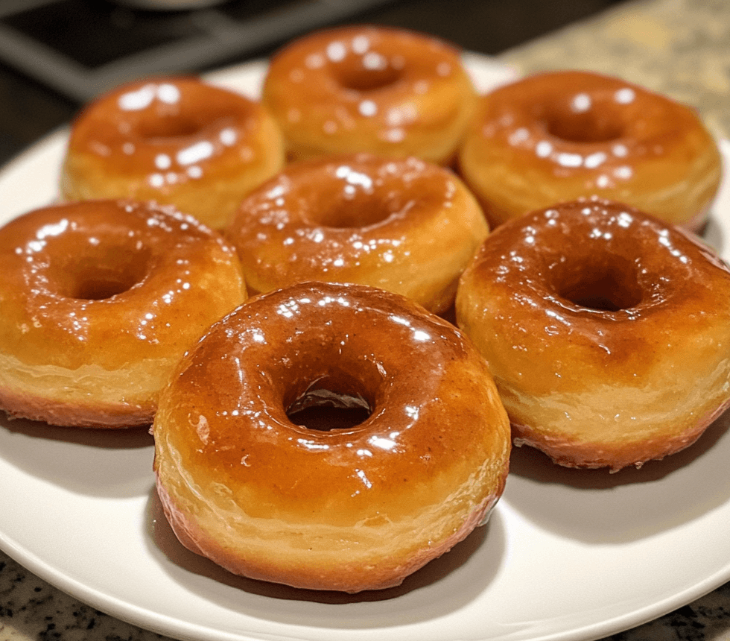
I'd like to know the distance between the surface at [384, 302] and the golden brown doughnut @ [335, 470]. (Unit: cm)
Roughly 6.0 centimetres.
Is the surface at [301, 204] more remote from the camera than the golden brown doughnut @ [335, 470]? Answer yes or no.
Yes
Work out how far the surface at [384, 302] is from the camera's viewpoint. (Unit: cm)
Looks like 36.7 centimetres.
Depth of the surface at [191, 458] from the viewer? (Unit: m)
Its depth is about 0.333 metres.
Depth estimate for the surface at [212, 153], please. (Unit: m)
It's roughly 0.454 metres from the lens.
